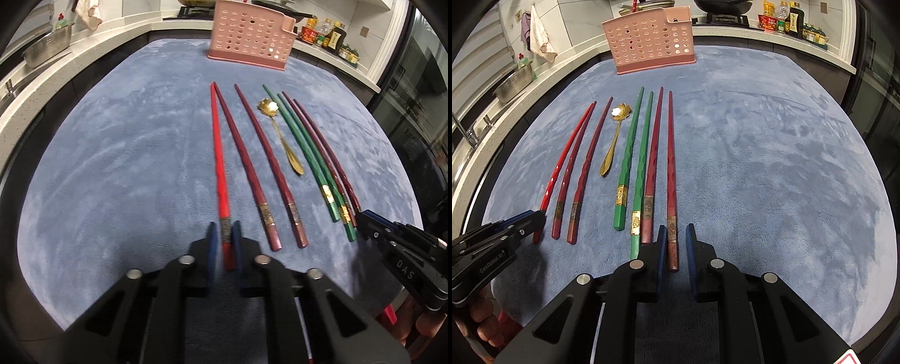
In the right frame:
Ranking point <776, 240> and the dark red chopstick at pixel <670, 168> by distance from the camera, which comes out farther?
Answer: The farther one is the dark red chopstick at pixel <670, 168>.
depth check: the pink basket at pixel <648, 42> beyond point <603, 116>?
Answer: Yep.
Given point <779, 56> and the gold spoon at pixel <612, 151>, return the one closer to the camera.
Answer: The nearer one is the gold spoon at pixel <612, 151>.
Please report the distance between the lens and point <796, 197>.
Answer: Around 4.9 in.
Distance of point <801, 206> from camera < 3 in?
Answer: Nope.
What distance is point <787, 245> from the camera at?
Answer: 4.2 in, roughly.
